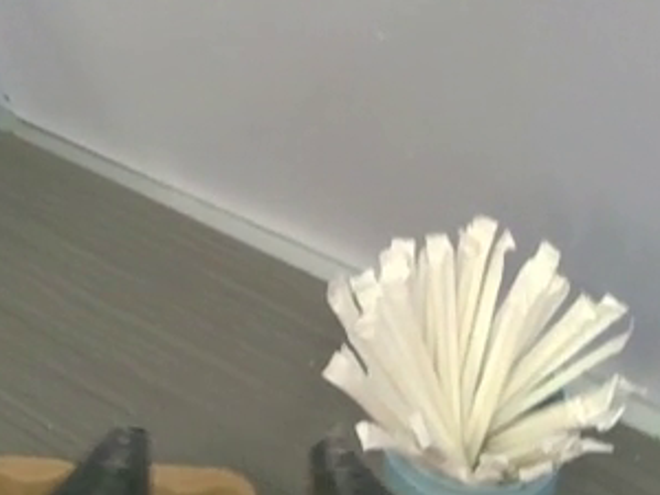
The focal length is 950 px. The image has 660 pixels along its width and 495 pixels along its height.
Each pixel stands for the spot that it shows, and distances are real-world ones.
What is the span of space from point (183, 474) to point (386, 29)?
310mm

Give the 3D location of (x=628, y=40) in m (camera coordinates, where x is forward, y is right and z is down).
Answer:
(0.527, 0.155, -0.107)

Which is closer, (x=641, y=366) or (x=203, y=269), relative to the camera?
(x=641, y=366)

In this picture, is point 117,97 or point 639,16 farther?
point 117,97

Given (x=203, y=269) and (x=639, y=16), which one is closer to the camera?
(x=639, y=16)

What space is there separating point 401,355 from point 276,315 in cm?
28.4

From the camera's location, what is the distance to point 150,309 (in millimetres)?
786

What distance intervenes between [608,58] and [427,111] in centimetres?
13.5

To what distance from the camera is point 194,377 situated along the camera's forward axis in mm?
739

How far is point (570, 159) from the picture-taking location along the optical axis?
0.602m

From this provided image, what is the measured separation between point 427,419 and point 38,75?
0.569 meters

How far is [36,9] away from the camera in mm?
818

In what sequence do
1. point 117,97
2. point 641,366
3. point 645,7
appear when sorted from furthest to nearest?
point 117,97, point 641,366, point 645,7

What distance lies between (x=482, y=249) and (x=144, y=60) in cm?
38.0

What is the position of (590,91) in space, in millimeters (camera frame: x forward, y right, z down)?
(561, 145, -86)

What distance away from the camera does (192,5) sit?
70.1 cm

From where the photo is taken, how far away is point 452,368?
0.519 metres

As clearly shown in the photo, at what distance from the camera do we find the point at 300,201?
0.792 metres

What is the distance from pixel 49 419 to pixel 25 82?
14.23 inches

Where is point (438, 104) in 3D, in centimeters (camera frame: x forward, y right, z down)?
(63.3, 6.8, -9.0)

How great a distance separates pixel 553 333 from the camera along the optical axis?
52.4 centimetres

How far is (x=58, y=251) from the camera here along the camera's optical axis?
833 mm

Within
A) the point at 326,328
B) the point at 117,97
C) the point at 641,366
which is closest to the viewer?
the point at 641,366
